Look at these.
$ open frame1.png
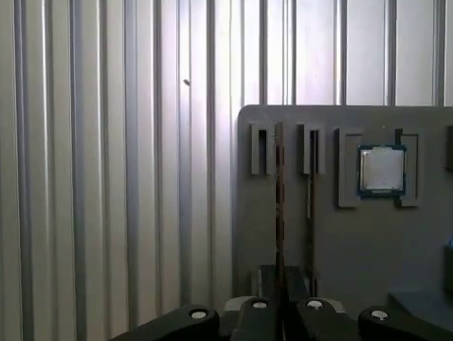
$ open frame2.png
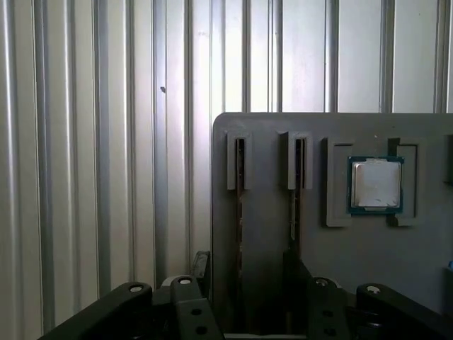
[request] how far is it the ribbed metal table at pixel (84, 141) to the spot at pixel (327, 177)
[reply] approx. 16.6 cm
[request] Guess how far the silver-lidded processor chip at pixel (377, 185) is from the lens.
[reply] approx. 17.8 cm
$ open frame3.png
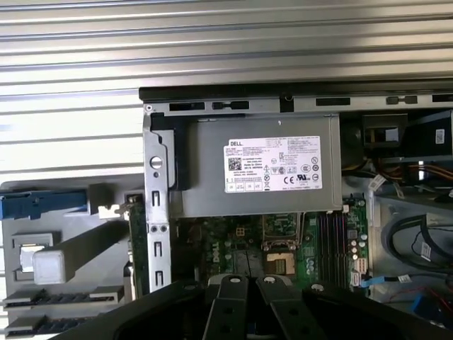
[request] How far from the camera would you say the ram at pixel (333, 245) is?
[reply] approx. 36.5 cm
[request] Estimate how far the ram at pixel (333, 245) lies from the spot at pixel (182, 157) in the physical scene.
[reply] approx. 25.3 cm
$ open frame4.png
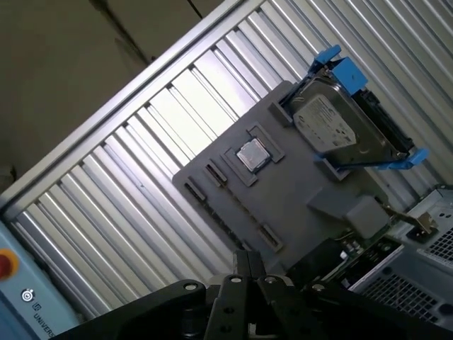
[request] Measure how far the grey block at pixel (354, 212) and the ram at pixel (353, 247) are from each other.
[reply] approx. 9.4 cm
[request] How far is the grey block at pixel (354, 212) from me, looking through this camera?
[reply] approx. 23.7 cm
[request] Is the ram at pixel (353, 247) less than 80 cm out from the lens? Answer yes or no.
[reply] yes
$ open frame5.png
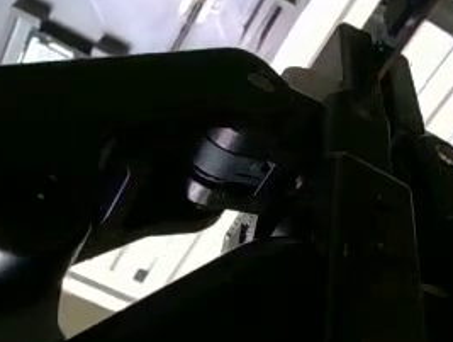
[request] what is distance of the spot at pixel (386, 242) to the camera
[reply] approx. 8.4 cm
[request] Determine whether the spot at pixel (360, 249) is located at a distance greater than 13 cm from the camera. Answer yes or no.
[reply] no
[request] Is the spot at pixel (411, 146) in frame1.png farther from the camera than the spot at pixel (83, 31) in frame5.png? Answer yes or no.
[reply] no
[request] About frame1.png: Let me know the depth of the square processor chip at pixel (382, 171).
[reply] approx. 26.3 cm
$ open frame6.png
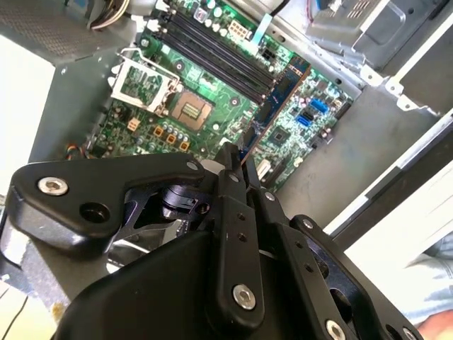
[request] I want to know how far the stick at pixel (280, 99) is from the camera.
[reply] approx. 14.3 cm
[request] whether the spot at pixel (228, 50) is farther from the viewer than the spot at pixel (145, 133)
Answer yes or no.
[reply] no
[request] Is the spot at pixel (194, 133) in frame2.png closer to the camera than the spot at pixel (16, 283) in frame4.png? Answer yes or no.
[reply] yes
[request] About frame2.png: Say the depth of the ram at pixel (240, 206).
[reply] approx. 18.3 cm
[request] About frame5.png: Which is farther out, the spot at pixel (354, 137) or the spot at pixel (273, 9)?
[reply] the spot at pixel (273, 9)
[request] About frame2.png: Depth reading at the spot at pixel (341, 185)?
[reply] approx. 18.0 cm
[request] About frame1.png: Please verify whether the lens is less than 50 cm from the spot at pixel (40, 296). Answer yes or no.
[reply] yes
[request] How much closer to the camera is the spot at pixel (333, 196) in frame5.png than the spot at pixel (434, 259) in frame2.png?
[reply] 10.2 cm
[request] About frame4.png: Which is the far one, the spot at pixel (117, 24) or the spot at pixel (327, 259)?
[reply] the spot at pixel (117, 24)
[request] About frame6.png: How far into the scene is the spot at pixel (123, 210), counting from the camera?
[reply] approx. 7.6 cm
